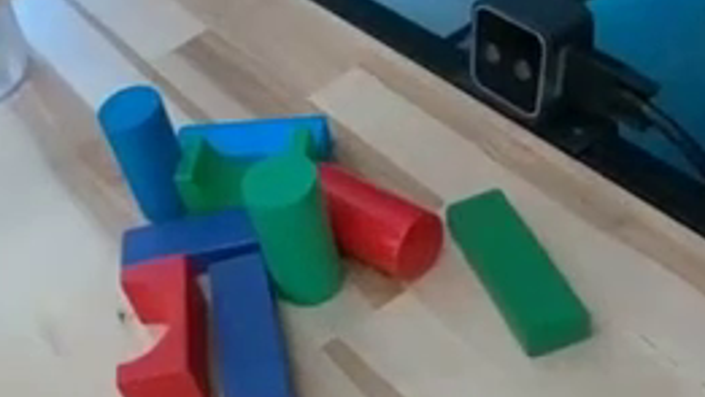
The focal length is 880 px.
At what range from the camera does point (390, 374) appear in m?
0.334

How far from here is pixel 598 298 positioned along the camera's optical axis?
0.346 m

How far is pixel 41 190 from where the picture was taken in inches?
17.69

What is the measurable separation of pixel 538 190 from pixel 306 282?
10.9 cm

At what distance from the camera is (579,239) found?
36.8 cm

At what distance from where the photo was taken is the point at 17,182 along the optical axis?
0.457m

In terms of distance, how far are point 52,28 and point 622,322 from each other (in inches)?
15.91

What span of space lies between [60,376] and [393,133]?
0.193 m

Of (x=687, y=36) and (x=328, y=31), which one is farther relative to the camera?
(x=687, y=36)

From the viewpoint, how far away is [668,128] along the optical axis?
370 millimetres

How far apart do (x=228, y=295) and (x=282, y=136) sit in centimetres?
9.7

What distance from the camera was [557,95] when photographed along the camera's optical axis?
1.308 feet

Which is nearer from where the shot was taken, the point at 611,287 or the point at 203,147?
the point at 611,287

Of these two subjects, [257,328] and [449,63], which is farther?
[449,63]

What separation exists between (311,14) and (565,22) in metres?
0.178

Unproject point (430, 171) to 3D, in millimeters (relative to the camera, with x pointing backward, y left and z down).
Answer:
(-411, -33, -11)

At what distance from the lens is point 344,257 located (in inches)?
14.95

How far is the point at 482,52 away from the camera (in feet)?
1.358

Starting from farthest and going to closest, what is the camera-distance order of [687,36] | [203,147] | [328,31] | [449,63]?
[687,36] > [328,31] > [449,63] > [203,147]

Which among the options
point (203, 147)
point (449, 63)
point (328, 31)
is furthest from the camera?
point (328, 31)

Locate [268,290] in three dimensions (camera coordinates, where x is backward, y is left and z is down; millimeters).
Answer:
(-356, 35, 38)

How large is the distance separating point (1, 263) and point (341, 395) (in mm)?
194

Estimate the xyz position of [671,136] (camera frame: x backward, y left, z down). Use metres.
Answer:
(-0.371, -0.122, -0.023)
